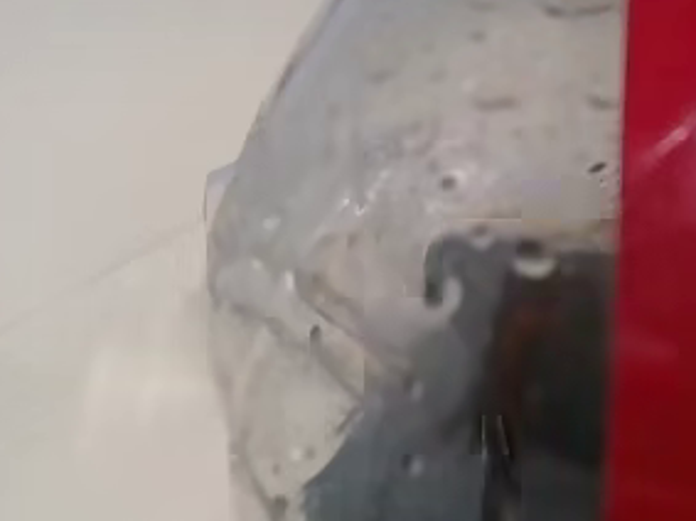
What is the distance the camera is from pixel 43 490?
28.1cm

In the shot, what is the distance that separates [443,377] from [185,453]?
20.0cm

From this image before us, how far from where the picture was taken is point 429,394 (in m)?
0.097

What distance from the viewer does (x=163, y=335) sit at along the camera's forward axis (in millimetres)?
335

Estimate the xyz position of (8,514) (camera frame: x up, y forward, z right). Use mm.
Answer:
(-67, 274, -88)

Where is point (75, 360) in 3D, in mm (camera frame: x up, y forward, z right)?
(-32, 325, -85)

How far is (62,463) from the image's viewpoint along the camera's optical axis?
28.8cm

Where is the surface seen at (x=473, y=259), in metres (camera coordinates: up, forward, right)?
(0.000, 0.139, 0.018)

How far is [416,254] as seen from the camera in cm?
17.1

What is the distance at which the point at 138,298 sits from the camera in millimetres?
352

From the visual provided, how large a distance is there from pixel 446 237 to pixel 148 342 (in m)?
0.195

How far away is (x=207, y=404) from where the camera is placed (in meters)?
0.307

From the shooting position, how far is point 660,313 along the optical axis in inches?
3.02

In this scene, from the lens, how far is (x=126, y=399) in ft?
1.016
